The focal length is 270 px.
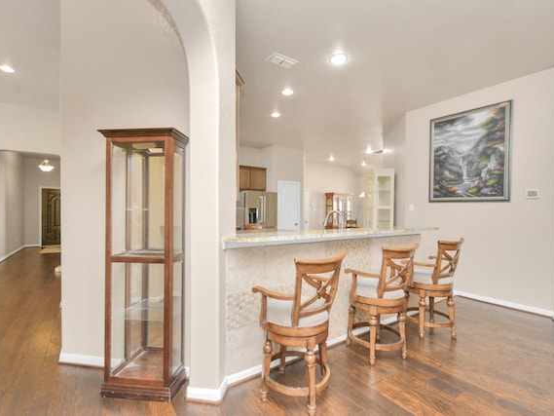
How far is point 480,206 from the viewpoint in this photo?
12.9ft

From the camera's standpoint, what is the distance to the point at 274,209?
7.06 metres

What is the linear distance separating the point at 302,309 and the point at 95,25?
2.66m

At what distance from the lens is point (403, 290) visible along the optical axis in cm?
230

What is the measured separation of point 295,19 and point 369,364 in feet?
9.64

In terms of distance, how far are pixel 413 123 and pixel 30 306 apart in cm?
617

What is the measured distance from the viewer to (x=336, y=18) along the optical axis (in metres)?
2.36

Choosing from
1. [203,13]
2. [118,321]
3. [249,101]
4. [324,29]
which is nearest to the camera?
[203,13]

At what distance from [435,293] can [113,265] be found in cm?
281

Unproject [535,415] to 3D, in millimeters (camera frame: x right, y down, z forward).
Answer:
(1552, 1245, 1685)

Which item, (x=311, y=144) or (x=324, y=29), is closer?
(x=324, y=29)

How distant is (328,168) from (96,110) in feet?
29.6

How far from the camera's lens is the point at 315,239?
82.6 inches

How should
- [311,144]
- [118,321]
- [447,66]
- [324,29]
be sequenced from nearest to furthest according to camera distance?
1. [118,321]
2. [324,29]
3. [447,66]
4. [311,144]

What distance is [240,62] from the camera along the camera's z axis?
9.98 feet

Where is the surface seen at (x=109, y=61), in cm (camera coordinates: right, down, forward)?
(-133, -116, 213)

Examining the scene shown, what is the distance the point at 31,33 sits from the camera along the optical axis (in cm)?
277

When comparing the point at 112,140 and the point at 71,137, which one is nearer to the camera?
the point at 112,140

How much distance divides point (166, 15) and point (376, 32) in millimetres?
1831

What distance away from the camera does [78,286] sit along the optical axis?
2174mm

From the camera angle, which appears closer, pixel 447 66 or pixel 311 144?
pixel 447 66

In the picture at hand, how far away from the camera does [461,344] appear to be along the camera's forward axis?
2577 millimetres

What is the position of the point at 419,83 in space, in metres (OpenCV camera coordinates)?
(1.85, -1.63, 3.62)
